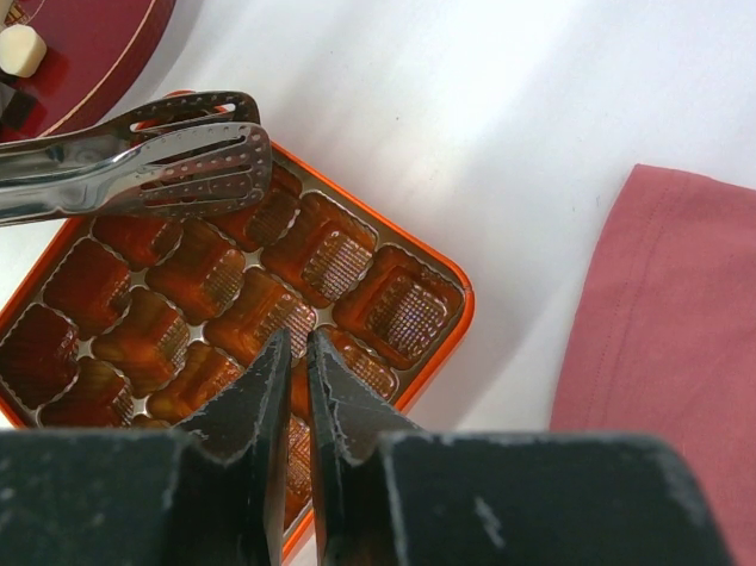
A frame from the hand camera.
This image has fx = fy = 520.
To tow the red plate near column 99, row 30 toward the nearer side edge of the picture, do you pull it left? Yes
Moving sideways, through which edge could the red plate near column 99, row 30 leave the frame only after the longer trip: left or right? Right
